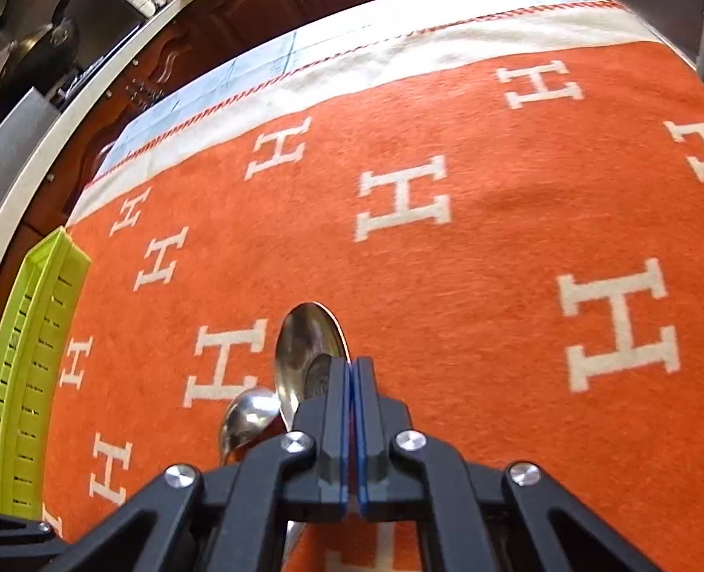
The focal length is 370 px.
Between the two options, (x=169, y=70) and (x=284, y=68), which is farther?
(x=169, y=70)

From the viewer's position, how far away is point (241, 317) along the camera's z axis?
17.9 cm

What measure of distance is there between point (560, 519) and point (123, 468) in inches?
8.44

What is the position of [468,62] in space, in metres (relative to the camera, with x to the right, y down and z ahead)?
(0.078, -0.148, 0.204)

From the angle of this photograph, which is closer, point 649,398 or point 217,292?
point 649,398

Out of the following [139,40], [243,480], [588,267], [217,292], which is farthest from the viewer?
[139,40]

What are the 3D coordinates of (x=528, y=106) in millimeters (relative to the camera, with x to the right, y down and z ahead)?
(97, -97, 168)

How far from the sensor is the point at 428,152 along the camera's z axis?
0.18 meters

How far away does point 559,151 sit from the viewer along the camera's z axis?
148 millimetres

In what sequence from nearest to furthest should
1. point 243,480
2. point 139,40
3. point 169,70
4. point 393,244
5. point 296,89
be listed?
point 243,480 → point 393,244 → point 296,89 → point 139,40 → point 169,70

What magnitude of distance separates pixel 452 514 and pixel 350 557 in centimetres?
7.7

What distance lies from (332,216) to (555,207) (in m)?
0.11

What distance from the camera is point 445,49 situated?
0.725ft

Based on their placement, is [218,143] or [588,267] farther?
[218,143]

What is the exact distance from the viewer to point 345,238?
17.6cm

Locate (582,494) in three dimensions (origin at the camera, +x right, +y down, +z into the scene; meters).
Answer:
(0.074, 0.068, 0.088)

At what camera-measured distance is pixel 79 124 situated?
1.582 feet

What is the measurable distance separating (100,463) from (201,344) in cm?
11.5

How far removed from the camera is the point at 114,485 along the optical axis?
163 mm

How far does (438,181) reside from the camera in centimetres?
16.9

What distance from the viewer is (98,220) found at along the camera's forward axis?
330 millimetres

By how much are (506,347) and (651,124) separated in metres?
0.14

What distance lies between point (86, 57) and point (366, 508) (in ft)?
3.84
